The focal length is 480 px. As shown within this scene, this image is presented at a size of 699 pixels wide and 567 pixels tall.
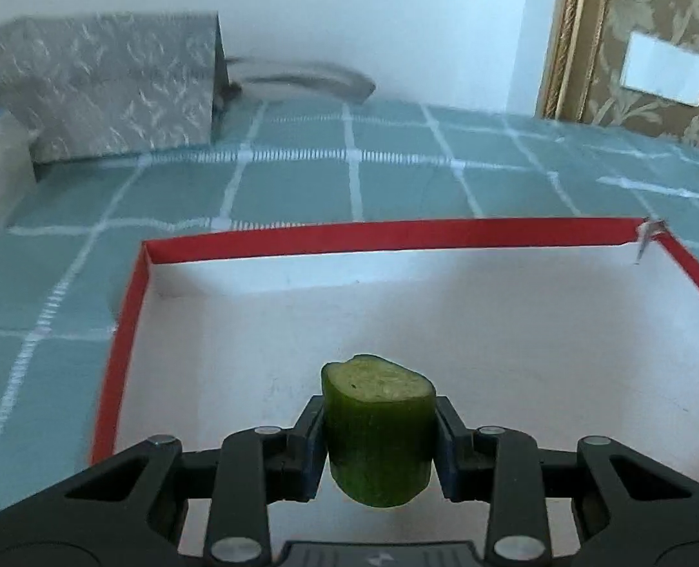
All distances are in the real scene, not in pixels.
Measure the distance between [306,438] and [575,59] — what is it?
660 mm

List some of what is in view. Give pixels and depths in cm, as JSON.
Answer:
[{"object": "green cucumber chunk", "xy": [376, 433], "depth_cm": 12.1}, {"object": "grey patterned bag", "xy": [106, 82], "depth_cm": 35.3}, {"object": "shallow red-rimmed white tray", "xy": [383, 236], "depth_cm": 25.4}]

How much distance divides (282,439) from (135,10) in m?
0.698

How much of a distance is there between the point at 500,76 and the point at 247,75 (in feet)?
1.327

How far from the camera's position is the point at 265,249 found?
24.4 cm

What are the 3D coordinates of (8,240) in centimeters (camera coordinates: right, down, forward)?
(-24.4, -3.2, 28.1)

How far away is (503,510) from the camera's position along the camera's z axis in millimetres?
68

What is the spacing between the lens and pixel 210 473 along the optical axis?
92 mm

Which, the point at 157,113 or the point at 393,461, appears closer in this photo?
the point at 393,461

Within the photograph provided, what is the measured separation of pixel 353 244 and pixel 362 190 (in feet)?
0.359

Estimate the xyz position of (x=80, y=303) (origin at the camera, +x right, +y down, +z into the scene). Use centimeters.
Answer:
(-14.9, 1.0, 23.7)

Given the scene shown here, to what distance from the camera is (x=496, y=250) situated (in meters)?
0.270

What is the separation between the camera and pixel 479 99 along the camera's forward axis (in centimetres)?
69.8

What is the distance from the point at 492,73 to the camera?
2.212 feet

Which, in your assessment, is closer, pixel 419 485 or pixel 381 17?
pixel 419 485

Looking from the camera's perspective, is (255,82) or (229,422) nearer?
(229,422)

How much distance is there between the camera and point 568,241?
0.911ft

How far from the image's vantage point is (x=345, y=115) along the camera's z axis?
482mm
